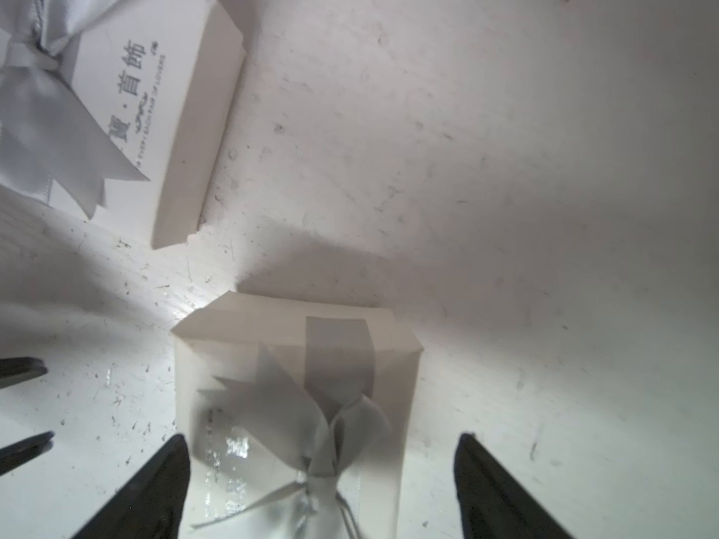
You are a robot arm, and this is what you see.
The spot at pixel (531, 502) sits 7.6 centimetres from the camera.
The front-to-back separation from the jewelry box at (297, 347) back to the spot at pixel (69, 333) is 4.6 centimetres.
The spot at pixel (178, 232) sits 11.7 centimetres from the camera.
